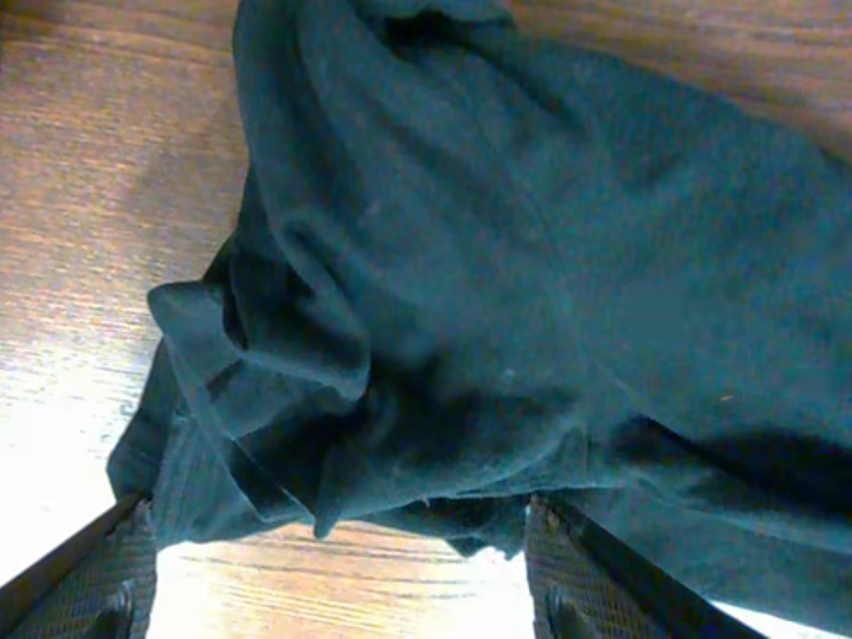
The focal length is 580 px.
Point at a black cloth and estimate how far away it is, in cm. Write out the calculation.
Pixel: (552, 290)
Opposite edges: (509, 551), (574, 49)
Size in the image = √((574 − 509)² + (551 − 49)²) = 506 px
Actual size ≈ 15.3 cm
Distance from the camera = focal length × actual size / size in the image = 580 × 15.3 / 506 = 17.5 cm
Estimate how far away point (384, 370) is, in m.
0.175
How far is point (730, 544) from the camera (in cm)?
18.5
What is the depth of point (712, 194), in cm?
14.9
